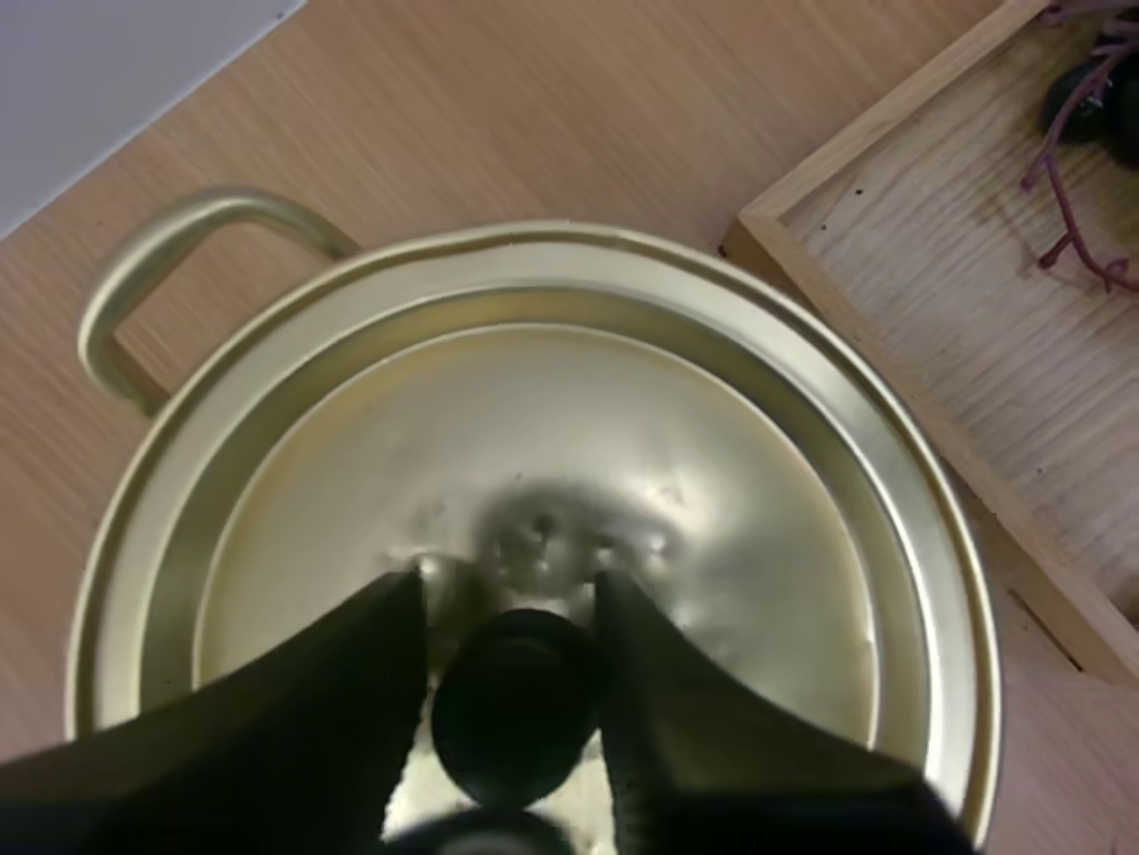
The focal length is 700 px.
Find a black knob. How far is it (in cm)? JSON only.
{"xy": [518, 704], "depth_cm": 10.7}
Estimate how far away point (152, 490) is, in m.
0.13
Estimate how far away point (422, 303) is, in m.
0.14
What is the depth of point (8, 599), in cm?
20.7
